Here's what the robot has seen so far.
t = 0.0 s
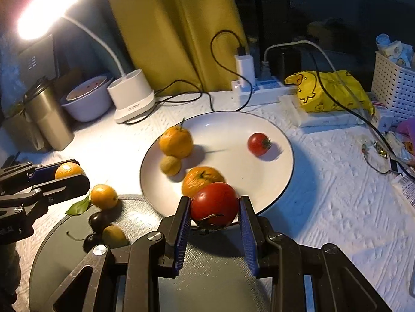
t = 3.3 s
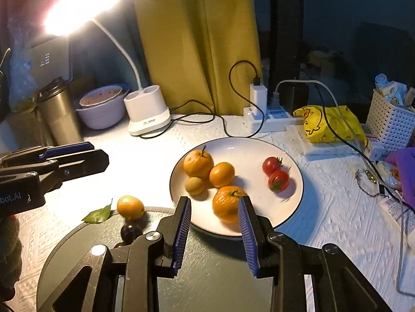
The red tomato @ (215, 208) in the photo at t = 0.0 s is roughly 3cm across.
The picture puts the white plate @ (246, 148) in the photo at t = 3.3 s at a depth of 30cm.
